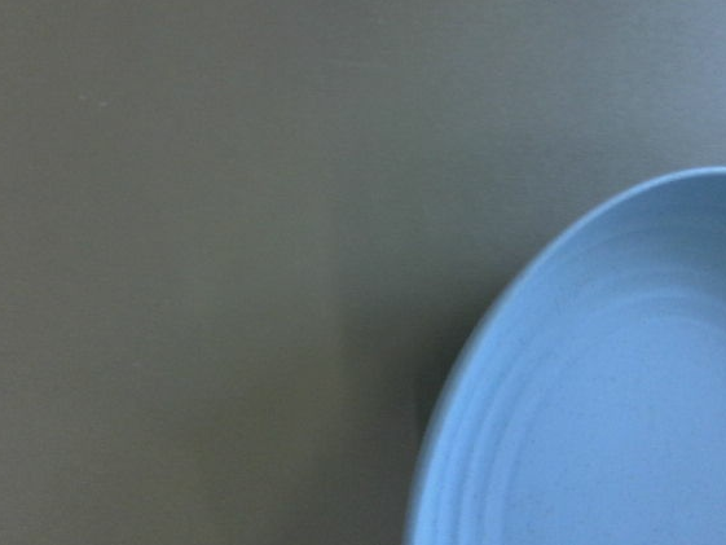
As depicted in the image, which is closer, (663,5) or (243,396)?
(243,396)

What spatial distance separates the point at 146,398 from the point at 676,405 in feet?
0.576

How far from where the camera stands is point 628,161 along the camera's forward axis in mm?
216

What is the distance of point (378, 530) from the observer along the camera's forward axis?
0.194 meters

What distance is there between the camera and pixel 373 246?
194mm

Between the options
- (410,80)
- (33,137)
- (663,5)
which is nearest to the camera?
(33,137)

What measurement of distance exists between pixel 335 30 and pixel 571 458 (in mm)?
158

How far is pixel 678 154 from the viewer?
221mm

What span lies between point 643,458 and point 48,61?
22.6 cm

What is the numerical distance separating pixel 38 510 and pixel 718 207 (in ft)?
0.753

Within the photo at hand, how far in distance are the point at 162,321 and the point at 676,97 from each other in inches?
7.70

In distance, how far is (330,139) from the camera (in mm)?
190

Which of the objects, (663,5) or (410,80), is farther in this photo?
(663,5)

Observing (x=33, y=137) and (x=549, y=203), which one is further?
(x=549, y=203)

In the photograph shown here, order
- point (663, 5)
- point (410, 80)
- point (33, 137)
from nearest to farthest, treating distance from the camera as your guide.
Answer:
point (33, 137) → point (410, 80) → point (663, 5)

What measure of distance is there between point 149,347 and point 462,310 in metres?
0.099

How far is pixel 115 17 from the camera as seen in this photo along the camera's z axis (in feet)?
0.574

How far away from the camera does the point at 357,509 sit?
0.193 metres

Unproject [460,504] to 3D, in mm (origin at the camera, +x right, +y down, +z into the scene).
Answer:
(29, 70, 182)

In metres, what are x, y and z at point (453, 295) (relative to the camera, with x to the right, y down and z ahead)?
(0.030, 0.008, 0.200)

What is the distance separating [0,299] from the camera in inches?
6.65

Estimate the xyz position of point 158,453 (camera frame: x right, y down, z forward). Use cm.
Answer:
(-6.1, 5.4, 17.9)

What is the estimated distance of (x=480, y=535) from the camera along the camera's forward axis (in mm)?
185
